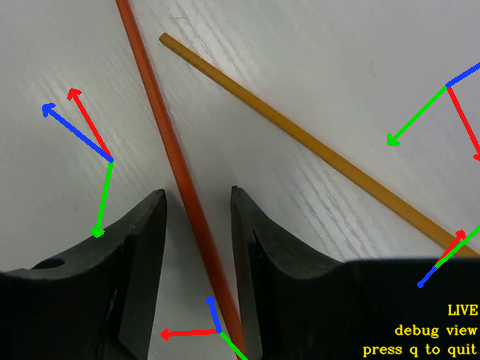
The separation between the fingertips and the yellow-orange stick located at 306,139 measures 5.1cm.
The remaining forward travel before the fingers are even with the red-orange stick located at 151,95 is 3.1cm.
